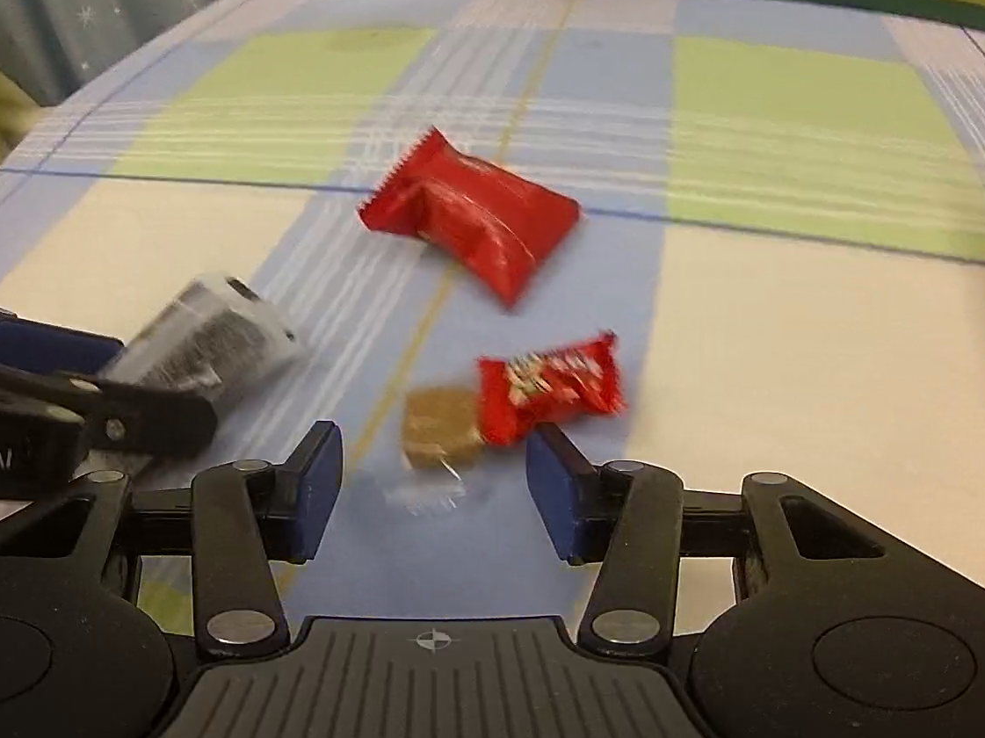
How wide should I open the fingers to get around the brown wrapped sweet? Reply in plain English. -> Something like 0.8 inches.
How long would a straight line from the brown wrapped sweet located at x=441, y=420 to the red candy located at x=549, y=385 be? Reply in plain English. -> That's roughly 1.2 inches.
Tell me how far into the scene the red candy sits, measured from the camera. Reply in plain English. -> Looks like 6.6 inches.
